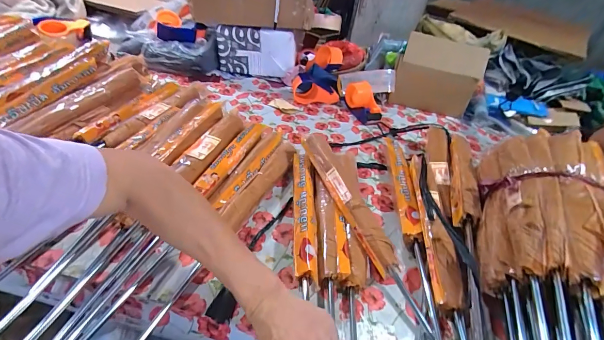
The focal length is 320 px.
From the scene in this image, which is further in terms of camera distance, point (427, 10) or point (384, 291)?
point (427, 10)

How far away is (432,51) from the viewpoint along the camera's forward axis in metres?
0.996

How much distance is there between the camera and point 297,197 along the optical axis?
58.4 cm

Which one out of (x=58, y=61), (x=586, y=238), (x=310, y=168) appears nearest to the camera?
(x=586, y=238)

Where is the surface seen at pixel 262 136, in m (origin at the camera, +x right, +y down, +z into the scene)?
(-0.095, -0.080, 0.754)

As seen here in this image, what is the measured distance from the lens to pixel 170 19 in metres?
1.019

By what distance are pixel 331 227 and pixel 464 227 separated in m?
0.234

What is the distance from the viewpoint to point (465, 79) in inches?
40.64

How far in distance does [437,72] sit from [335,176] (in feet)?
2.166

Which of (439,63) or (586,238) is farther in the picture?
(439,63)

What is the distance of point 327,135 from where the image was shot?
2.834ft

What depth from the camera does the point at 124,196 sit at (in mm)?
354

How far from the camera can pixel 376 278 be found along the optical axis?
0.522m

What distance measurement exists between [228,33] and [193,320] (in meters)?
0.890

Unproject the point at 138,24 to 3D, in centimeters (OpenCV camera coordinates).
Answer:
(-56.9, -50.6, 109.3)

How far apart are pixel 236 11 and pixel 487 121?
0.895m

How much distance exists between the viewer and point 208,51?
1.095 meters

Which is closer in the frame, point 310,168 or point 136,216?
point 136,216

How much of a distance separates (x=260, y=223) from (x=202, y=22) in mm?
776

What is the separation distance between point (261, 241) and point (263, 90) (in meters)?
0.632

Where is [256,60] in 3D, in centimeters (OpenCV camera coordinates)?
(-15.5, -37.8, 108.4)

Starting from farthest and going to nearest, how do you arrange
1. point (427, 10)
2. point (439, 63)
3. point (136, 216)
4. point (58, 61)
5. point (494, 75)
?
point (427, 10) → point (494, 75) → point (439, 63) → point (58, 61) → point (136, 216)

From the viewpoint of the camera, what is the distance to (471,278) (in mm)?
465
